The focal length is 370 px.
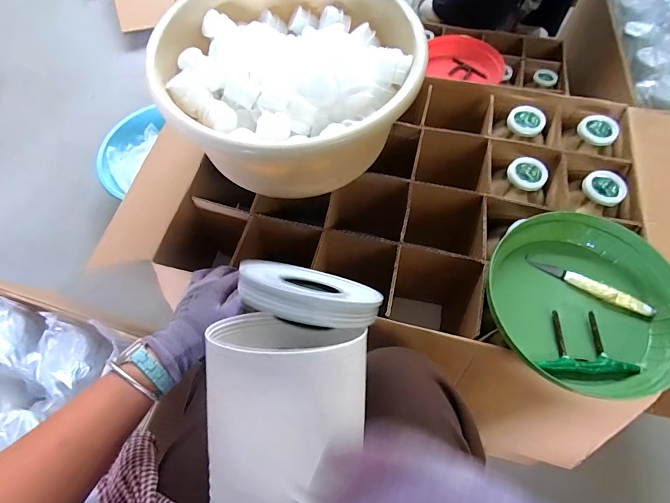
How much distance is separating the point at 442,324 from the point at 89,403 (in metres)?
0.515

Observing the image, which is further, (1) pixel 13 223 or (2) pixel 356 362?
(1) pixel 13 223

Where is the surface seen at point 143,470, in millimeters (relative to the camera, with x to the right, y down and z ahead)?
(-188, 215, 359)

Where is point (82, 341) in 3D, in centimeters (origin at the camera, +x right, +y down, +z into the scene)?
(-41.4, 14.8, 59.9)

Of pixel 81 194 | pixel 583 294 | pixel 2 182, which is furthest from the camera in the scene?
pixel 81 194

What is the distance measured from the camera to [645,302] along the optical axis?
474 millimetres

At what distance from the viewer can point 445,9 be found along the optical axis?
3.625ft

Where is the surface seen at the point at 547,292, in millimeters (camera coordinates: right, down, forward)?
(274, 54, 490)

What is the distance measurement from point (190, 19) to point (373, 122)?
0.316 m

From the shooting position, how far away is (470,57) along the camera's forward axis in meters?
0.975

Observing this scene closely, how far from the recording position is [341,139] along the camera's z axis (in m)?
0.435

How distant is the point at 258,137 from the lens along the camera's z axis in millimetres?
491

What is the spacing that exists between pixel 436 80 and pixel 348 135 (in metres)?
0.337

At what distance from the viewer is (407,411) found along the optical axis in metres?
0.367

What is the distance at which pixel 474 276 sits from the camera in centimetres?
52.5

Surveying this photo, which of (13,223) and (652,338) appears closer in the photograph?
(652,338)

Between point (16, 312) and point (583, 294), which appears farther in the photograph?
point (16, 312)

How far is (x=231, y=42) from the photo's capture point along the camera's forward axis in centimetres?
51.0

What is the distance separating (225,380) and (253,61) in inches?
16.67

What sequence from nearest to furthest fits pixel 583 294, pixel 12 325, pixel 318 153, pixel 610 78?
pixel 318 153 → pixel 583 294 → pixel 12 325 → pixel 610 78

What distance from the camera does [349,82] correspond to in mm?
485

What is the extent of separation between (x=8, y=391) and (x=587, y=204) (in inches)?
39.54

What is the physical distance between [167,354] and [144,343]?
1.05 inches
